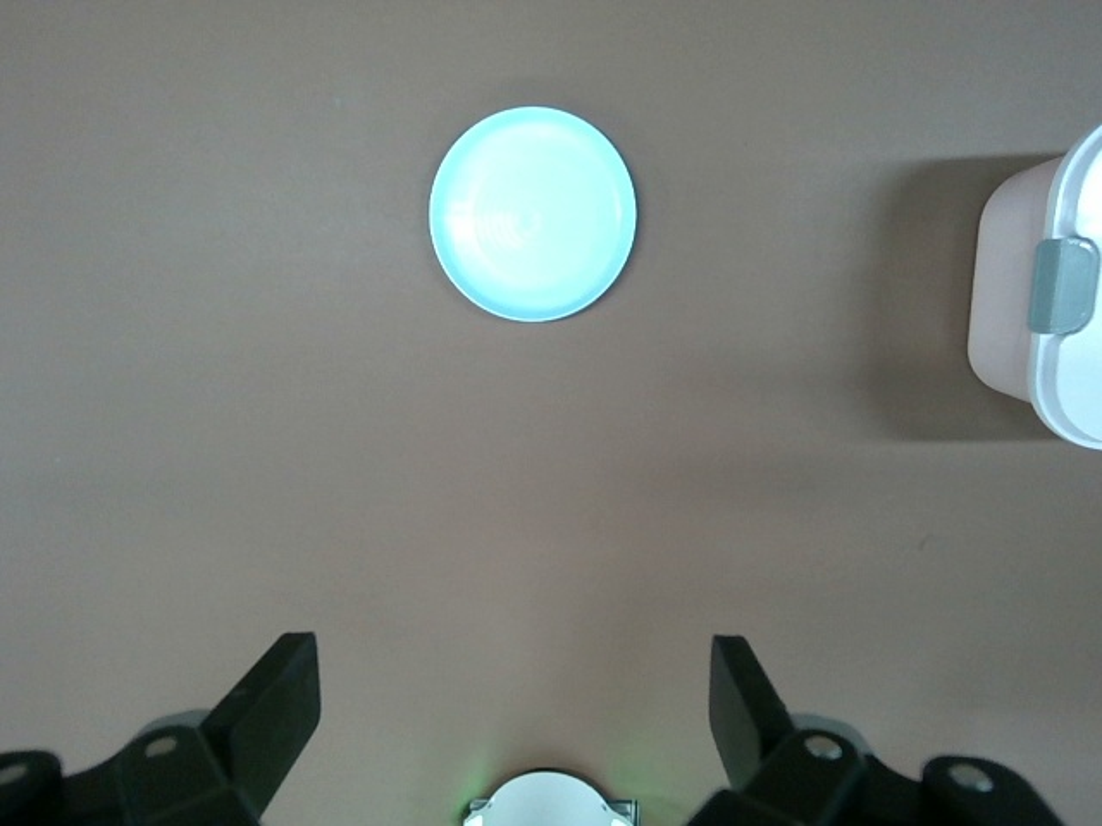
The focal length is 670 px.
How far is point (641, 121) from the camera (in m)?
0.591
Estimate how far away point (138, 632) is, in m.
0.719
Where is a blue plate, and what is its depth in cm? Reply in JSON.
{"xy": [534, 197], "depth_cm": 60.2}
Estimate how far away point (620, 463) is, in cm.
65.7
